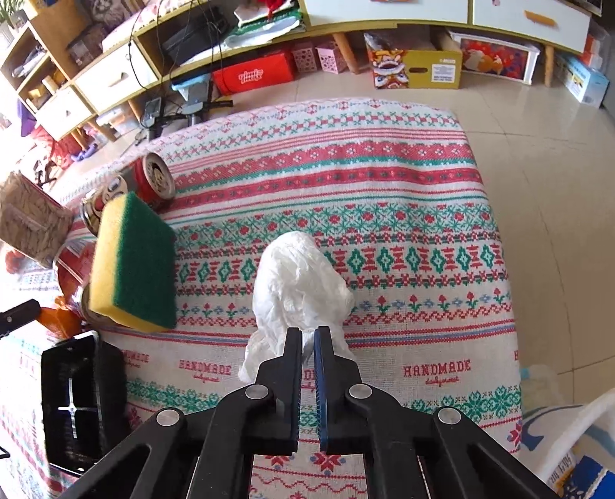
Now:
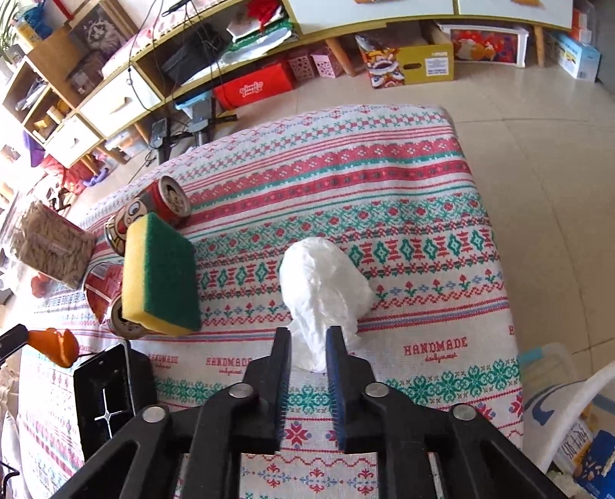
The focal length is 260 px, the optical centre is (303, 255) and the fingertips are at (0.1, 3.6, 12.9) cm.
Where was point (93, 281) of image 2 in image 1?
[68, 258]
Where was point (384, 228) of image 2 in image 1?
[390, 234]
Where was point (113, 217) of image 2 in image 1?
[92, 192]
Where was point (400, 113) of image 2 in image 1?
[413, 111]
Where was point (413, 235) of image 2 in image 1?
[420, 243]
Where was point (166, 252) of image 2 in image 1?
[143, 238]
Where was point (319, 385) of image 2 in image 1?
[306, 403]
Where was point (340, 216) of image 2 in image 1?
[342, 215]
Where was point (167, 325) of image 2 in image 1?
[137, 320]
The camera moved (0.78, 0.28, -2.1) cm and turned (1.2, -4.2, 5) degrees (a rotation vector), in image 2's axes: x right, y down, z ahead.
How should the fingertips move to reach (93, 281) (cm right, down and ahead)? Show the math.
Same point in image 1: (68, 258)
Lens distortion: too large to triangulate
Estimated depth ≈ 19.4 cm
Right of the camera ≈ -20.7 cm
Down from the camera ≈ 2.6 cm
From the fingertips = (right, down, depth) - fingertips = (-20.7, 2.6, 19.4) - (0.1, 3.6, 12.9) = (-20.8, -1.0, 6.5) cm
Between the fingers? no
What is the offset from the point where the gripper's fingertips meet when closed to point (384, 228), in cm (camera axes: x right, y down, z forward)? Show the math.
Same point in image 1: (390, 234)
Lens distortion: small
Corrected for the turn = (390, 234) rotated by (-1.2, 4.2, -5) degrees = (410, 230)
Parallax in x = 410 - 384 = 26 px
Pixels from centre = 410 - 303 = 107 px
Depth = (focal length × move right - pixels from centre × move ahead) / parallax = (260 × 0.78 - 107 × (-2.1)) / 26 = (202.8 - (-224.7)) / 26 = 427.5 / 26 = 16.4 cm
Right of the camera ≈ 5.4 cm
Down from the camera ≈ -1.7 cm
From the fingertips = (right, down, depth) - fingertips = (5.4, -1.7, 16.4) - (0.1, 3.6, 12.9) = (5.3, -5.3, 3.5) cm
Between the fingers? no
